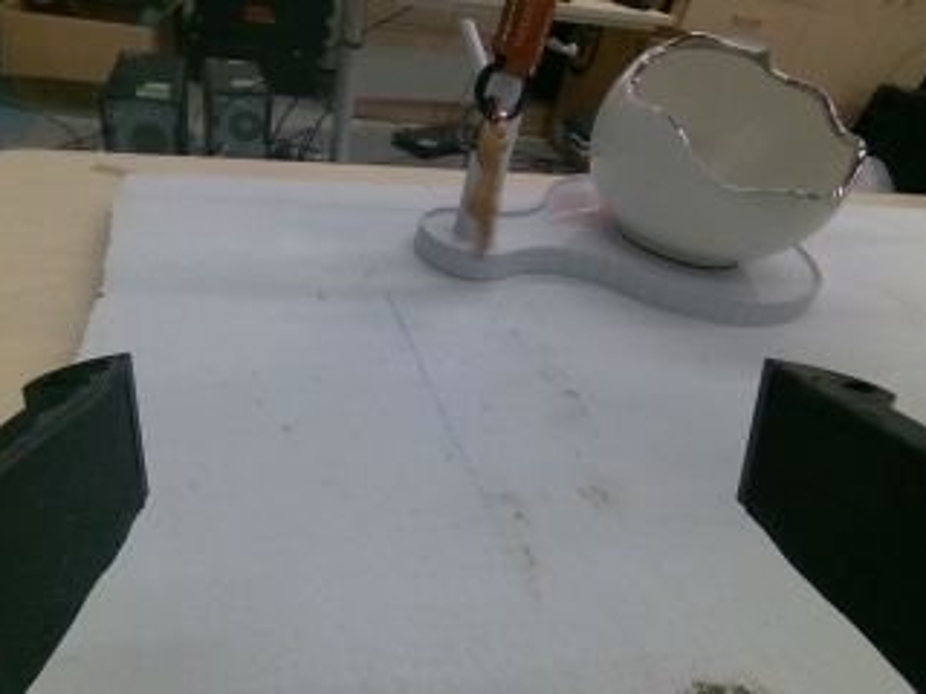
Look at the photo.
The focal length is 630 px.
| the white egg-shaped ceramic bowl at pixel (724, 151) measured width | 0.125 m |
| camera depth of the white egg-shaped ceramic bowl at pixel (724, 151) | 0.391 m |
